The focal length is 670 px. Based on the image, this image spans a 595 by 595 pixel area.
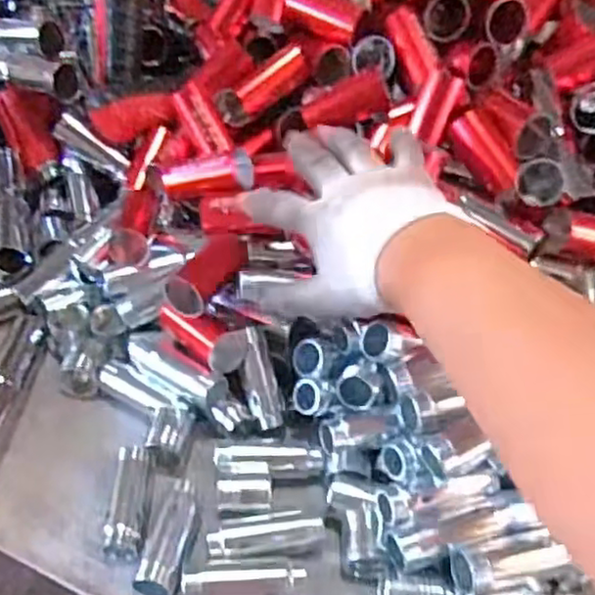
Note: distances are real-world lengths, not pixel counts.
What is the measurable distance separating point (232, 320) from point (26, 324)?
15.2cm

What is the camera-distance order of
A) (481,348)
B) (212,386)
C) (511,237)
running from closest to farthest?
(481,348) → (212,386) → (511,237)

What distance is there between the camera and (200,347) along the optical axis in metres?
0.445

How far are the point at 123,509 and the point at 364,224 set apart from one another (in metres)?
0.215

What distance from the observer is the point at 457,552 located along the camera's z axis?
348 mm

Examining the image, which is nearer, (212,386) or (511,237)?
(212,386)

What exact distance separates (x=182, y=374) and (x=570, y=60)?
0.380m

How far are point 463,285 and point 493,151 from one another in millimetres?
196

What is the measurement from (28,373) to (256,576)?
0.225 m

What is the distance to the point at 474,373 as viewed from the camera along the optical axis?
31.9 cm

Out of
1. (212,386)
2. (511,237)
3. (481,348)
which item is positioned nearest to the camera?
(481,348)

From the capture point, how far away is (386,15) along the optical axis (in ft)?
1.876

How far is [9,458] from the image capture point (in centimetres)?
41.3

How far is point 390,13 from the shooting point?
0.573 meters

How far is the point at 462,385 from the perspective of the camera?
1.055 ft

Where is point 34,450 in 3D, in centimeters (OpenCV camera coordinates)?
(-17.4, 10.1, 42.3)

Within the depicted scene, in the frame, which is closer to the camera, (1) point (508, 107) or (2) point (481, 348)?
(2) point (481, 348)

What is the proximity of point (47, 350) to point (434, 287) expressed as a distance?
0.948 ft

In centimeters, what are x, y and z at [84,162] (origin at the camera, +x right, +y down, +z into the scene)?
(-18.4, -11.1, 59.8)

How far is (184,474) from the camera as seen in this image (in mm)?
422

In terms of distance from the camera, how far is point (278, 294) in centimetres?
43.8

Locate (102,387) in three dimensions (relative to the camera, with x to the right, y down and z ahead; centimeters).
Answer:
(-13.7, 6.4, 45.7)
